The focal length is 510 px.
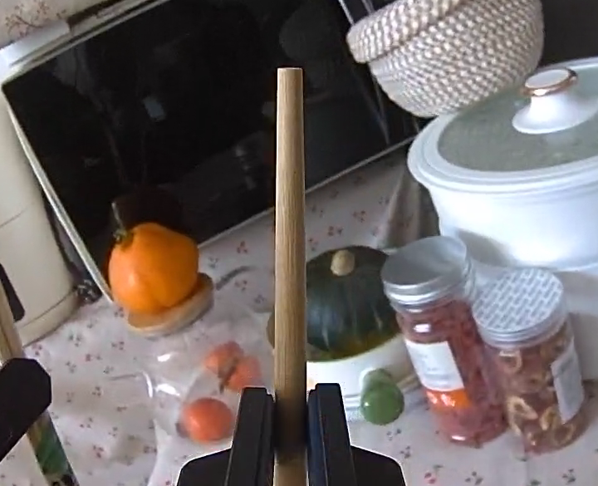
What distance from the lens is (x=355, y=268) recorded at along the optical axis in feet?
1.632

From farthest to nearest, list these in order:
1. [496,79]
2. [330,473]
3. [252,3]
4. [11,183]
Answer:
[11,183] → [252,3] → [496,79] → [330,473]

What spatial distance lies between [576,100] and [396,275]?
18.2 centimetres

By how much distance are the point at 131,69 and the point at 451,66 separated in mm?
299

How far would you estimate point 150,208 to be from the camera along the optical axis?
0.610 m

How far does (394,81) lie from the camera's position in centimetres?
50.3

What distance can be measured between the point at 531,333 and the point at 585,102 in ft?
0.583

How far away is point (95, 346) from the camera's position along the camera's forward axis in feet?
2.214

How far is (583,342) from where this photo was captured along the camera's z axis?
384mm

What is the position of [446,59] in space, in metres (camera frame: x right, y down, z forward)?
(0.114, -0.142, 0.454)

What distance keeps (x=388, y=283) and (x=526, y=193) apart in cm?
10.2

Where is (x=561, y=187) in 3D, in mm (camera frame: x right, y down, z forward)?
(152, -32, 332)

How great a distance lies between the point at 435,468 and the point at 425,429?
0.138ft

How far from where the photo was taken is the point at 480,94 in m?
0.472

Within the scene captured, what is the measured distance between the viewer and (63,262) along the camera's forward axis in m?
0.700

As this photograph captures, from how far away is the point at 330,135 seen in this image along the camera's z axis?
649mm

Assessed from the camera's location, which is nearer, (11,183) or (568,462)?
(568,462)

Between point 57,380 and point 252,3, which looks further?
point 57,380

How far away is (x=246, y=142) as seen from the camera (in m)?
0.623

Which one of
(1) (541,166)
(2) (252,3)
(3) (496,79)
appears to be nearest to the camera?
(1) (541,166)

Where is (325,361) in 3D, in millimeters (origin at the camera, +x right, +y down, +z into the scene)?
(20, 89, 454)

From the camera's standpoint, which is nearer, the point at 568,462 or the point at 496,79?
the point at 568,462

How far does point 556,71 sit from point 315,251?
36.9 centimetres
